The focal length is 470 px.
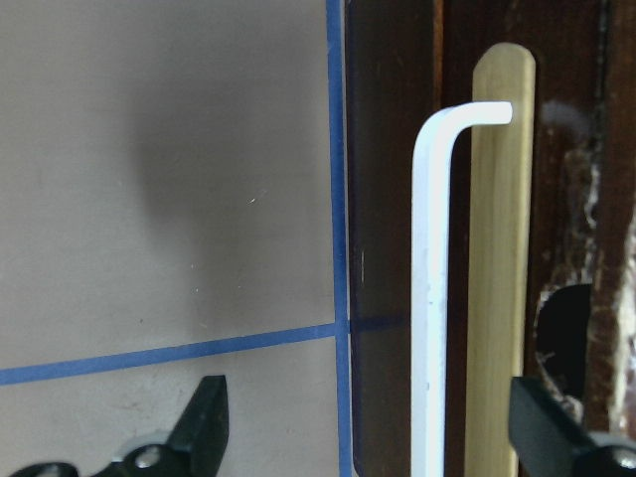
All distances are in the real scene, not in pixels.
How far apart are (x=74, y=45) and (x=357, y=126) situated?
0.17 metres

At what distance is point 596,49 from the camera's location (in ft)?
0.43

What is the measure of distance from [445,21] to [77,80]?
0.693 ft

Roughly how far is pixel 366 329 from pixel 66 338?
0.20m

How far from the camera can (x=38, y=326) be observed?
289 millimetres

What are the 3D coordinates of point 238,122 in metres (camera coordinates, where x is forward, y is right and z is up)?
(0.305, -0.057, 0.075)

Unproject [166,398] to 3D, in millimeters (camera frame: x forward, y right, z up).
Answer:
(322, -111, -112)

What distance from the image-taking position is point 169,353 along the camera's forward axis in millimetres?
317

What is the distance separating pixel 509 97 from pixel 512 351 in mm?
92

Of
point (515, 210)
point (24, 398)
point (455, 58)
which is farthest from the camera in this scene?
point (24, 398)

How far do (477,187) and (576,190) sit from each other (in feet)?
0.14

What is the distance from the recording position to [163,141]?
293mm

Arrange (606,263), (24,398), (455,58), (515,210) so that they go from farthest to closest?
(24,398) > (455,58) > (515,210) > (606,263)

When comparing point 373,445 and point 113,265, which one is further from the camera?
point 373,445

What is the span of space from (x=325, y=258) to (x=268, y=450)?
0.15 m

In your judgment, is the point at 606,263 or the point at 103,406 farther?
the point at 103,406

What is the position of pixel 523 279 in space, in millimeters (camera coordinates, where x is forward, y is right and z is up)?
(164, 70, -15)

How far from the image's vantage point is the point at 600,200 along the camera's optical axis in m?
0.13

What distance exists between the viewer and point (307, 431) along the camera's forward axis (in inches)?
14.13

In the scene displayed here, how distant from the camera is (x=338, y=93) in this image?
31.9 cm

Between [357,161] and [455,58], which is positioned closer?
[455,58]

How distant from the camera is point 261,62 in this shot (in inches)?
11.90

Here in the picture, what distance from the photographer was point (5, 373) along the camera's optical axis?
288 millimetres
